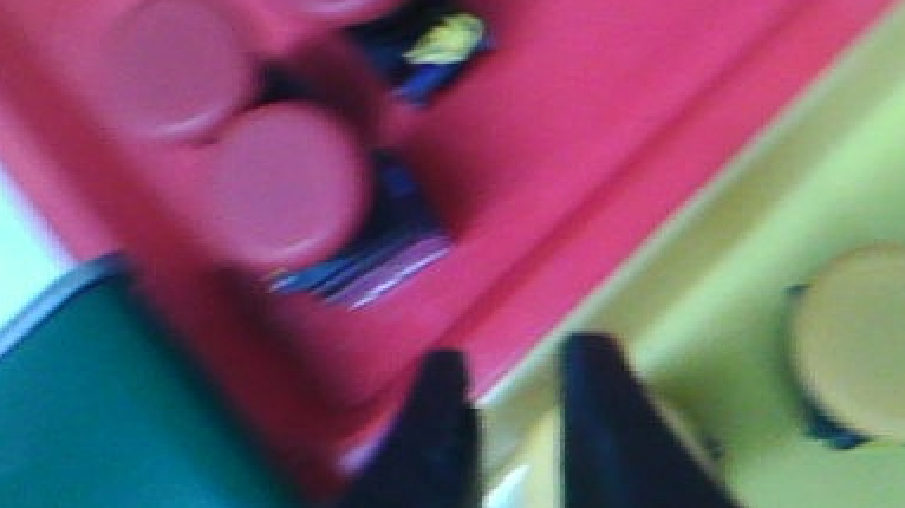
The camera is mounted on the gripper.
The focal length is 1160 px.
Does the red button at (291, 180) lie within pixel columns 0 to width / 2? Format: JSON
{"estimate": "yes"}
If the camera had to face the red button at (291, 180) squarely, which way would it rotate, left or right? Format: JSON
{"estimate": "left"}
